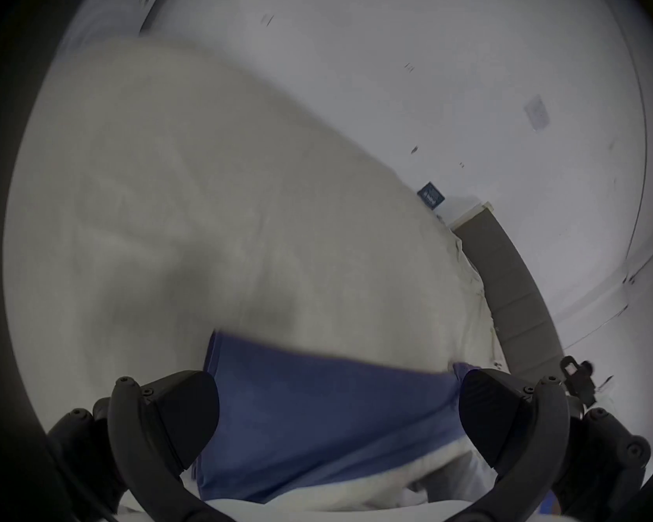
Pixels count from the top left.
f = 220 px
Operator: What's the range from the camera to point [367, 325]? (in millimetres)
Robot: 323 mm
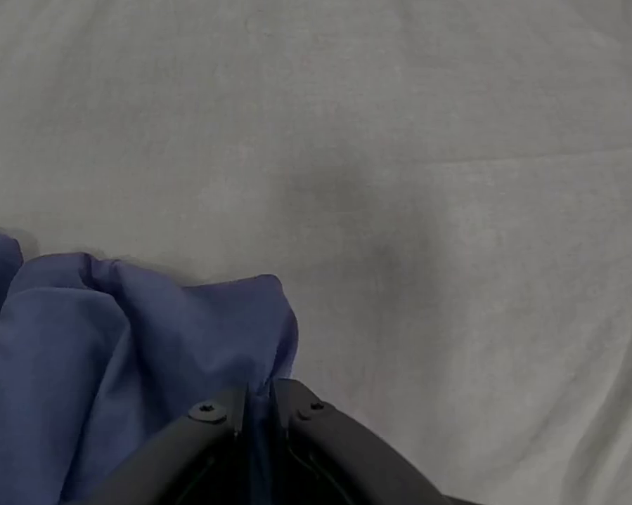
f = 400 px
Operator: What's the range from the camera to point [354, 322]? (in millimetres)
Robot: 176 mm
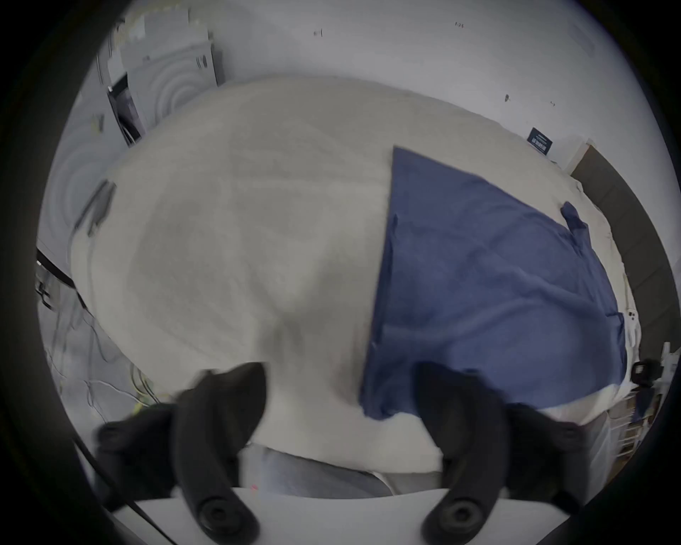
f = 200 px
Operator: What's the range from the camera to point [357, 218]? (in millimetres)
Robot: 194 mm
